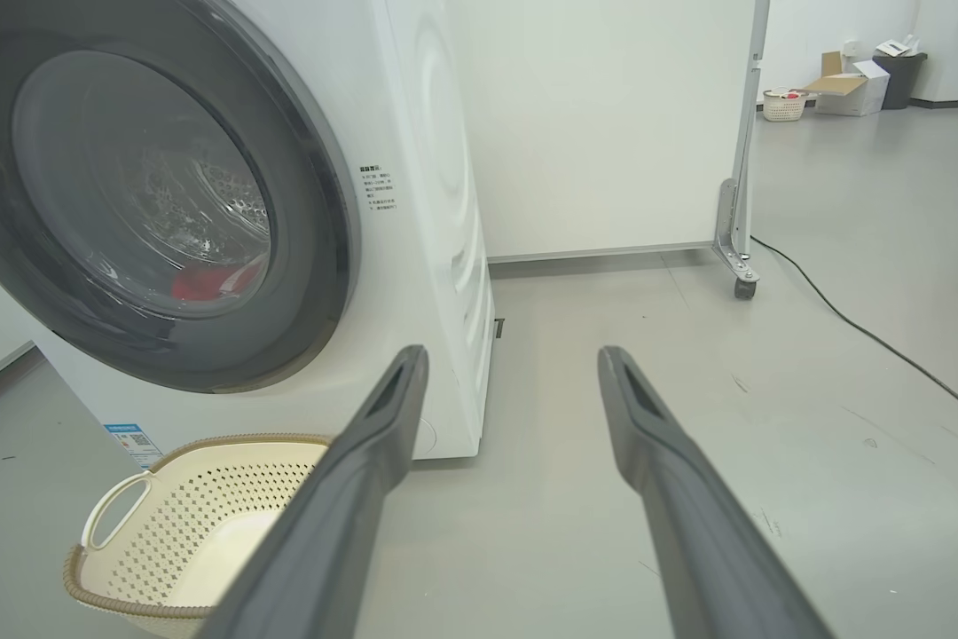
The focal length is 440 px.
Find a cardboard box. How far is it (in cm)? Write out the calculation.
Pixel: (852, 91)
Endpoints: (818, 79), (884, 97)
Span in pixels = sqrt((884 - 818)^2 + (97 - 79)^2) = 68 px
Real span ≈ 31.0 cm
Depth = focal length * real span / span in pixels = 440 * 31.0 / 68 = 200.6 cm
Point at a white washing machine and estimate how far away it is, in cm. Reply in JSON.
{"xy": [230, 300], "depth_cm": 49.3}
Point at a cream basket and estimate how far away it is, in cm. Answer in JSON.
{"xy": [154, 573], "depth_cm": 48.9}
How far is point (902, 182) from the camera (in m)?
1.323
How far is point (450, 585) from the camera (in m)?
0.486
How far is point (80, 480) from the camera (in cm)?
69.7
